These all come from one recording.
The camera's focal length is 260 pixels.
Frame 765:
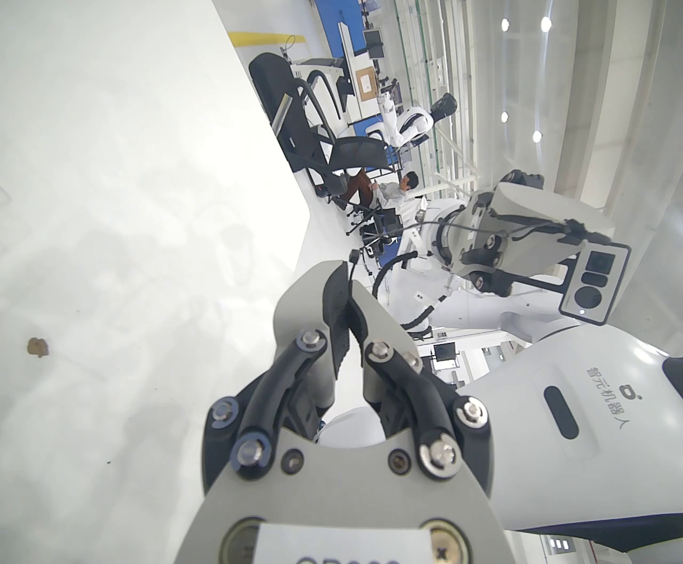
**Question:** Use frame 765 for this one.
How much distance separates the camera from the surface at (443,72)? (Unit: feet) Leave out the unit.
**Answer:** 17.5

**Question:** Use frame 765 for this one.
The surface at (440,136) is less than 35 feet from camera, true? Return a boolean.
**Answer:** True

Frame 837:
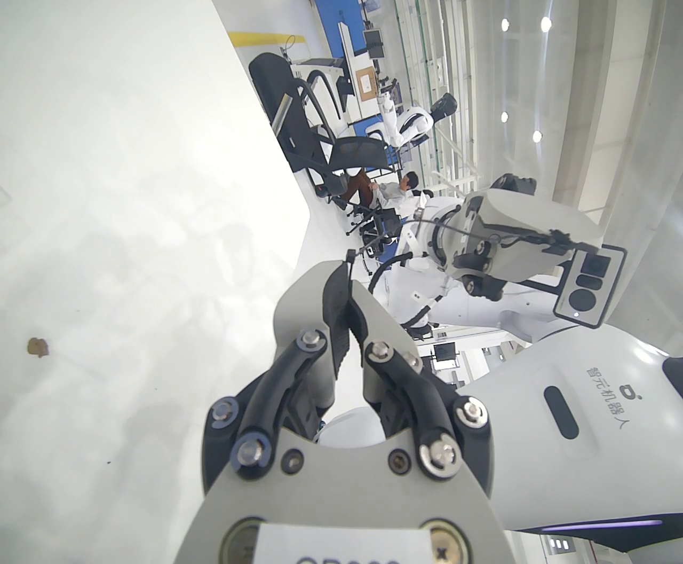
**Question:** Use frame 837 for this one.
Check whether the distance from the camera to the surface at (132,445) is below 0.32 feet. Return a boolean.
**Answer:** False

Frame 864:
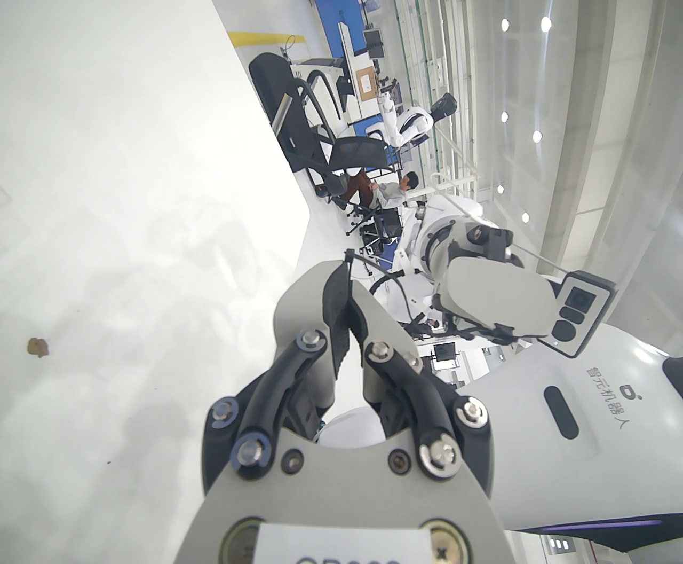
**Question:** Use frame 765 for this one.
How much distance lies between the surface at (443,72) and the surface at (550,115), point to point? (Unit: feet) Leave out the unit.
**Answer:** 7.9

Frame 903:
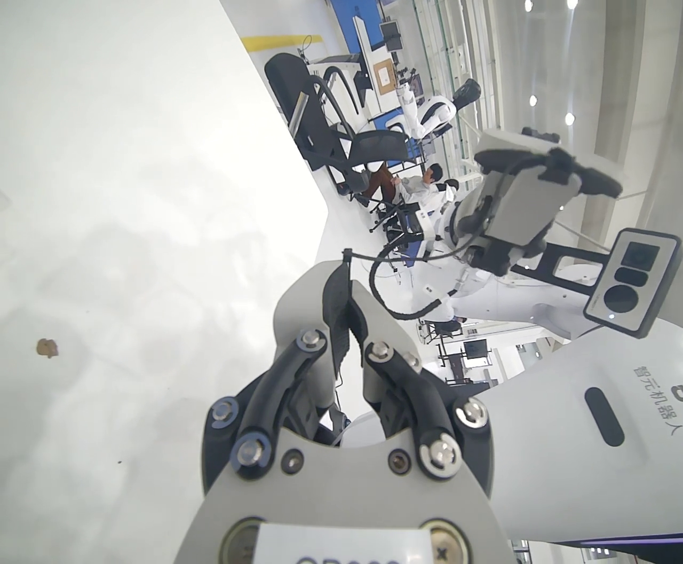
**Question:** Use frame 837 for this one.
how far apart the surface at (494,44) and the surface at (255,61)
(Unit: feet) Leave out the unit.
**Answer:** 19.5

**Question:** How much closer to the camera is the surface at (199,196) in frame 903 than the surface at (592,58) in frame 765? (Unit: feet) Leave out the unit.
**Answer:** 10.0

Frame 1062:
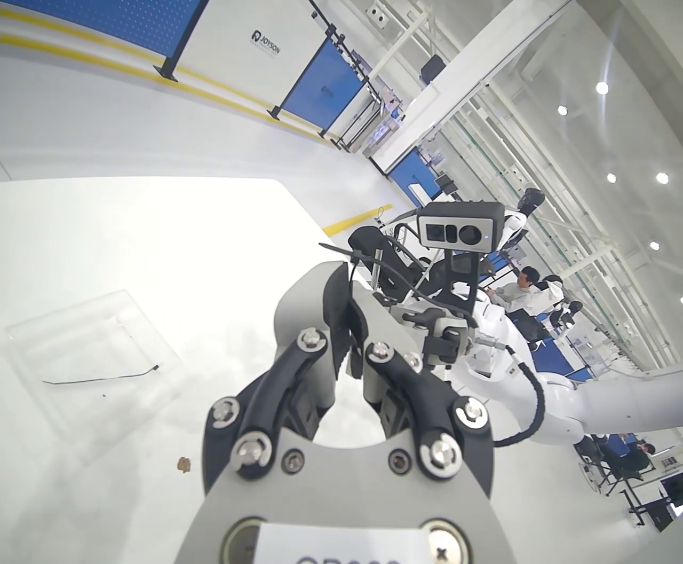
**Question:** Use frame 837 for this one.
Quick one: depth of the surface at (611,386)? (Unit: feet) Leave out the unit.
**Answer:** 1.0

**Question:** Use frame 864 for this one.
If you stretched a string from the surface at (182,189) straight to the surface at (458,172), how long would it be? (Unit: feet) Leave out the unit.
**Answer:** 22.4

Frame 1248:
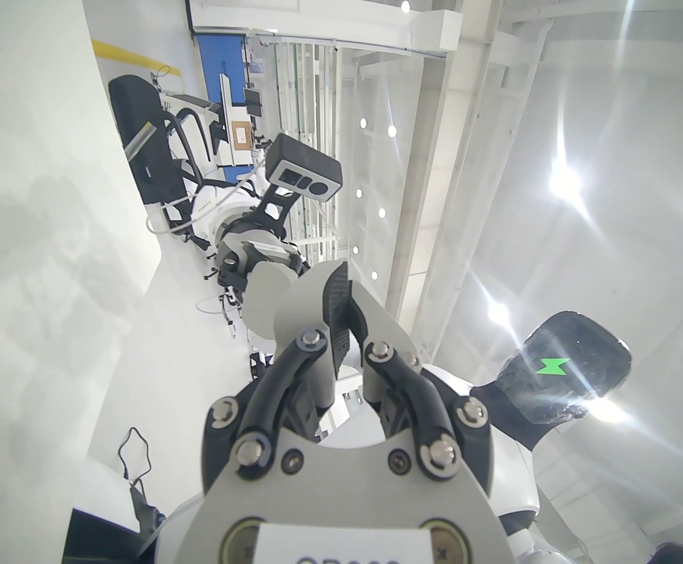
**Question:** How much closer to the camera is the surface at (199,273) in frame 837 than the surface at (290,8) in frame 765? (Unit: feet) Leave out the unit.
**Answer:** 9.3

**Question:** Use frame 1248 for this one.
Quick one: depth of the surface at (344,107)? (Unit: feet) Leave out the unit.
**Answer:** 20.2

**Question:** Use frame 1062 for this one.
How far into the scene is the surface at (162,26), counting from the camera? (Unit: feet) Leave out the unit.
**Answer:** 5.0

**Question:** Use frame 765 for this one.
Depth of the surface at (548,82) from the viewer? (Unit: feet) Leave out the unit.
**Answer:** 13.4

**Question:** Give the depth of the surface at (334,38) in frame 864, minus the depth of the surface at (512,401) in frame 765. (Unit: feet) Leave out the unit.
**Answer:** 13.8

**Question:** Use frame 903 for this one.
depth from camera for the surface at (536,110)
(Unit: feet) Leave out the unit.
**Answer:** 15.4

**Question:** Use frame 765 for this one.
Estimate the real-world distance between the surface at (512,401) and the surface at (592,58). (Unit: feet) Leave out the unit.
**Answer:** 19.1

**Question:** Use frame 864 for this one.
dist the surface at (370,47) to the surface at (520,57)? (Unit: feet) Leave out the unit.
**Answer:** 9.5

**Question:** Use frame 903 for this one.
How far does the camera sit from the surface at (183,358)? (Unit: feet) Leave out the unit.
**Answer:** 0.8

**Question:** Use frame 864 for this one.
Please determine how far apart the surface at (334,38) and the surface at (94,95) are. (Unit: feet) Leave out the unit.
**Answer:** 20.5

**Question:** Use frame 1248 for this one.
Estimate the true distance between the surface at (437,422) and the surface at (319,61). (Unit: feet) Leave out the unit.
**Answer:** 24.2

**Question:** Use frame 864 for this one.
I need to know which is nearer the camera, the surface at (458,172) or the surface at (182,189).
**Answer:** surface at (182,189)

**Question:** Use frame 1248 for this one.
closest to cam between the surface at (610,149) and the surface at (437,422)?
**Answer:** surface at (437,422)

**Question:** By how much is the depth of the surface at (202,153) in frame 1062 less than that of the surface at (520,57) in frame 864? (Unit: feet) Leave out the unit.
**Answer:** 8.4

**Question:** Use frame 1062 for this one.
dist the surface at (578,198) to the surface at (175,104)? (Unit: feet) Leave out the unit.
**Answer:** 21.1

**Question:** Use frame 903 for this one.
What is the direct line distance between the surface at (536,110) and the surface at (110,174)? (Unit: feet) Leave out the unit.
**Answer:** 22.2

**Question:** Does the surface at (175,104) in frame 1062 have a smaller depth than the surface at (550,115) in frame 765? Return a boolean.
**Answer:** True

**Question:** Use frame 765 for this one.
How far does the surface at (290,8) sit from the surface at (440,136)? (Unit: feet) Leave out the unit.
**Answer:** 13.3

